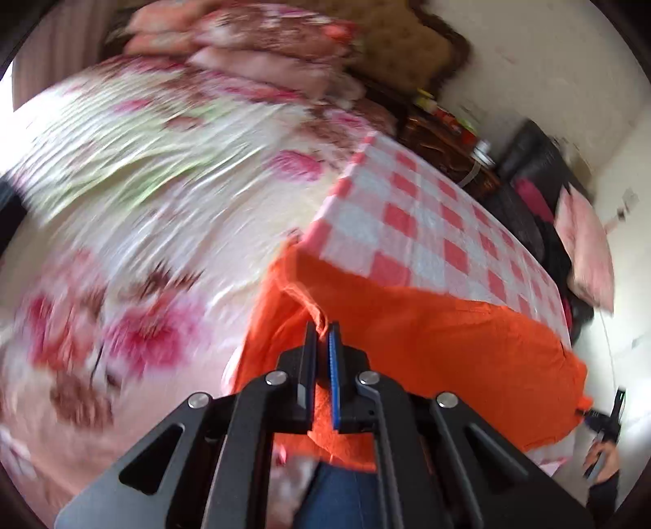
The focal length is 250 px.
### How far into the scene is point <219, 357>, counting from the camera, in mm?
Roughly 283 millimeters.

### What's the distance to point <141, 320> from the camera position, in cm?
The camera is 25.7 centimeters from point <141, 320>.

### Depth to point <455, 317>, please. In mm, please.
The depth is 229 millimeters.

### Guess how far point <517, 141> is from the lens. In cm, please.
104.9 centimeters or so.

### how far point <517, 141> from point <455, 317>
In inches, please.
roughly 62.1 inches

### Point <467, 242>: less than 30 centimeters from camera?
No

